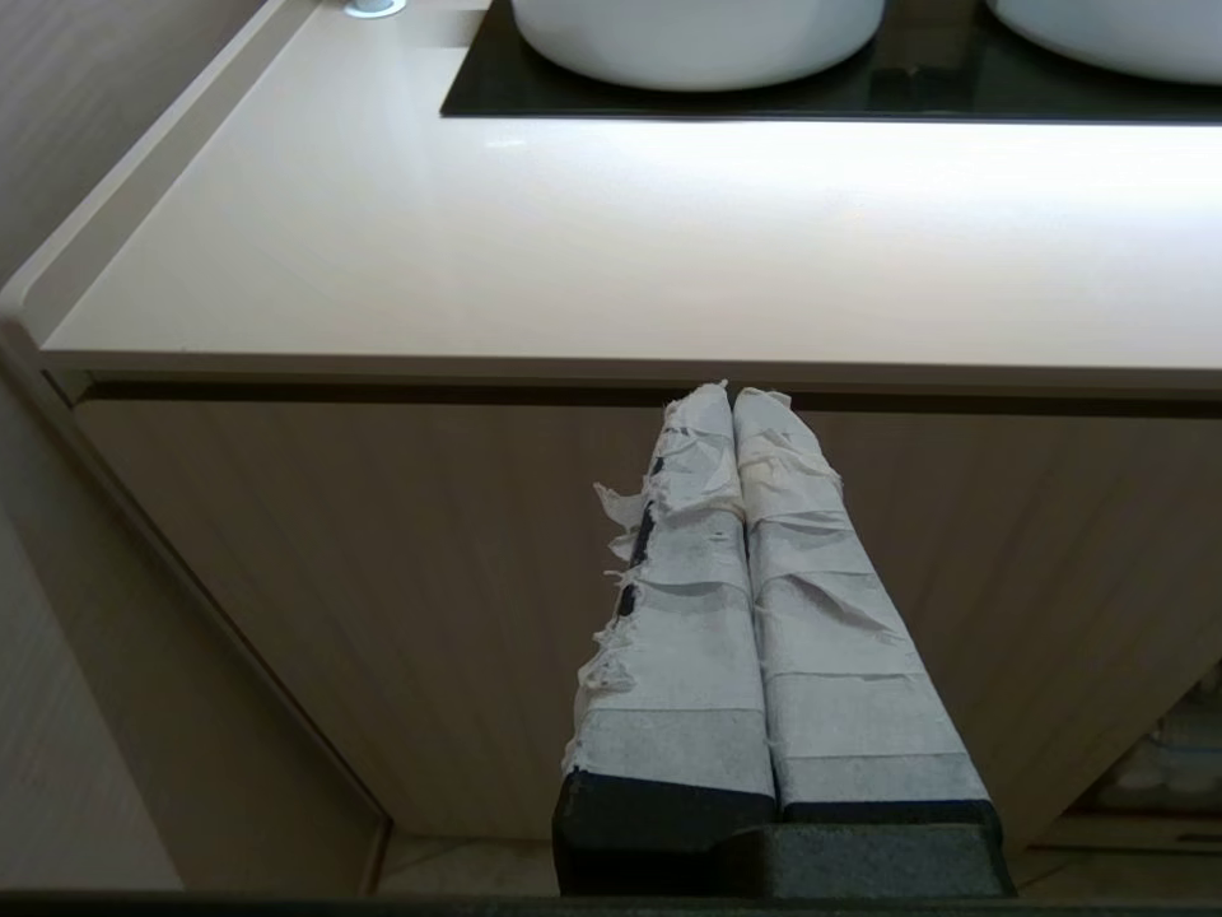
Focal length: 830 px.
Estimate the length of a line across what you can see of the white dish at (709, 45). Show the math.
Actual span ≈ 27.5 cm
Edges: (532, 45), (862, 45)
Span in the image = 862 - 532 = 330 px
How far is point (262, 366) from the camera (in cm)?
47.0
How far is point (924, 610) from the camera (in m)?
0.632
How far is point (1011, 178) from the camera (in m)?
0.575
